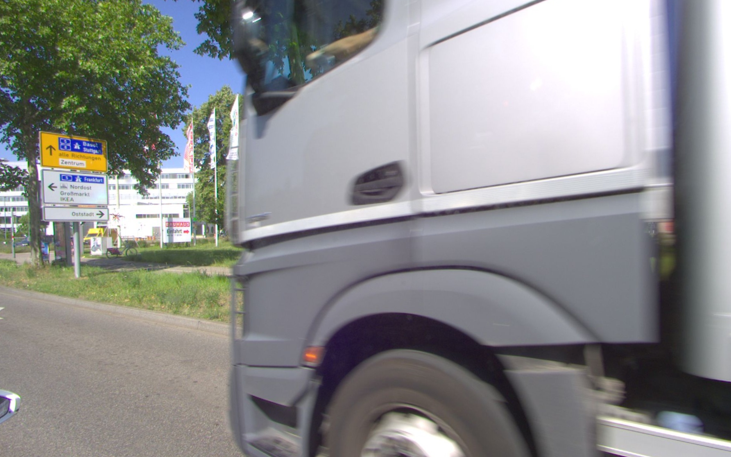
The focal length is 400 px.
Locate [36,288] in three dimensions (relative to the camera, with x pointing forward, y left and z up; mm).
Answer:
(11896, 9516, -1682)

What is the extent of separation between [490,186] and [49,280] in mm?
15949

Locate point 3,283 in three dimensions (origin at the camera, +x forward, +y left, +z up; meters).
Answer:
(13.53, 11.89, -1.75)

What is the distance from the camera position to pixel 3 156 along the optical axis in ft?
44.2

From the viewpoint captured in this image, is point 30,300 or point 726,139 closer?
point 726,139

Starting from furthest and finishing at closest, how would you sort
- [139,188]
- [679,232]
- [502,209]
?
[139,188]
[502,209]
[679,232]

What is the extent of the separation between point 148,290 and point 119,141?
1247cm

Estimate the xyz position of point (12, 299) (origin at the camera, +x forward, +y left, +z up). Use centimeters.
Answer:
(1104, 947, -183)

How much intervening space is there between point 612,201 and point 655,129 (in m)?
0.30

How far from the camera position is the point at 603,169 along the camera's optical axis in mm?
1417

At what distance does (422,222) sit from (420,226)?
94 millimetres

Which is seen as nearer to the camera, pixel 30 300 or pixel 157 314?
pixel 157 314

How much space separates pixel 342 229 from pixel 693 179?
133 cm

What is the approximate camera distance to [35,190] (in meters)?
16.6

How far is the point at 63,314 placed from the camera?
8.57m

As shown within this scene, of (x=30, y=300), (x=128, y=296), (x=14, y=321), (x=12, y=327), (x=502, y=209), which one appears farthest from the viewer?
(x=30, y=300)

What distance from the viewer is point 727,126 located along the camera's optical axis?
1.20 metres

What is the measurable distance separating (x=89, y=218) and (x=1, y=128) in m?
5.82

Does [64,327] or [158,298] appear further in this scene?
[158,298]

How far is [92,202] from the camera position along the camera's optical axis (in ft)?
49.3

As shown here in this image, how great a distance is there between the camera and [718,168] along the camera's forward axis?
1.17 metres

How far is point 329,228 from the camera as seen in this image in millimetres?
2209

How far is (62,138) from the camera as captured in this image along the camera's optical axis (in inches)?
566
